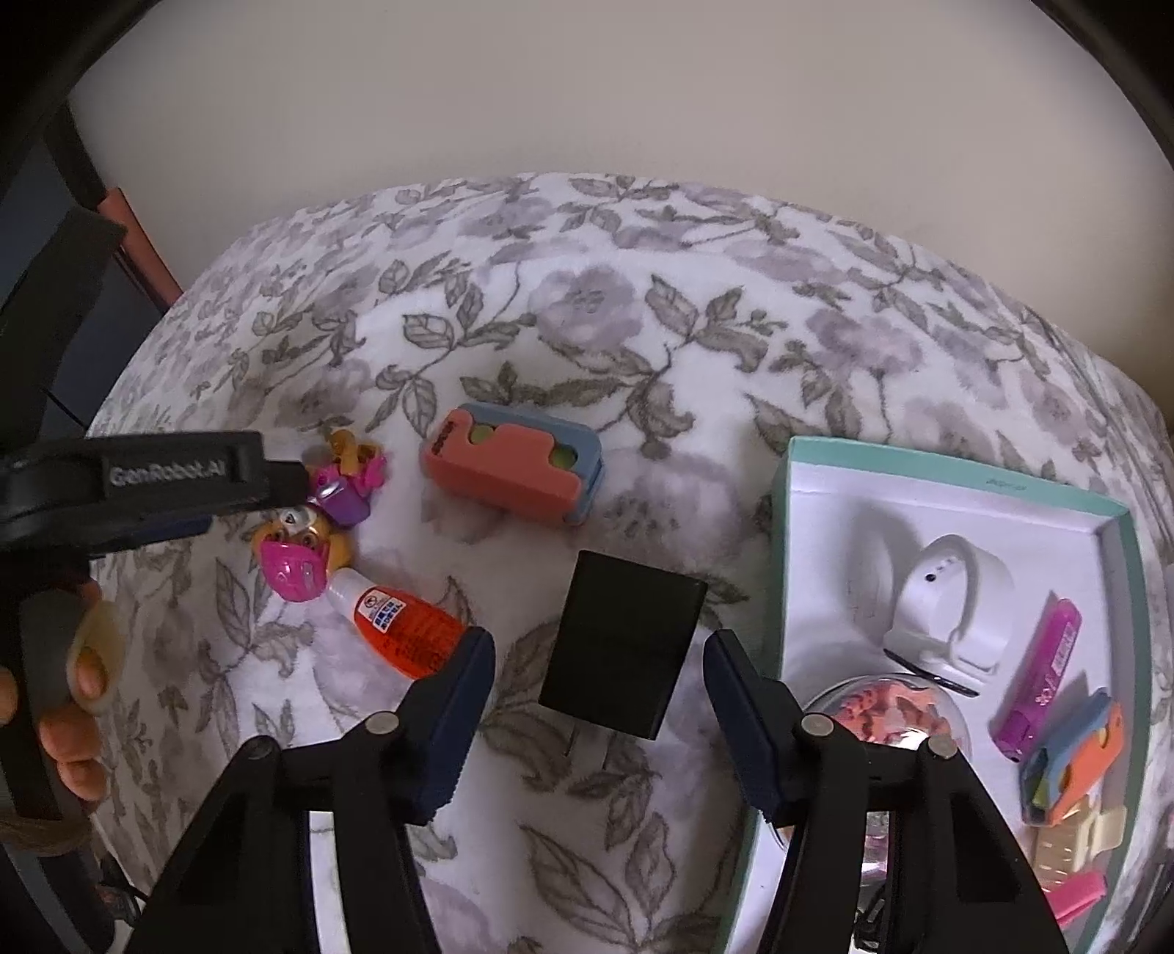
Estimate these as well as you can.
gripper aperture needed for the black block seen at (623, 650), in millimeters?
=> 39 mm
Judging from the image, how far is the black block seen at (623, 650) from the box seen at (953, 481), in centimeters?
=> 15.2 cm
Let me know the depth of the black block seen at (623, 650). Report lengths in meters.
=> 0.129 m
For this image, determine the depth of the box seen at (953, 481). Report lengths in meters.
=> 0.144 m
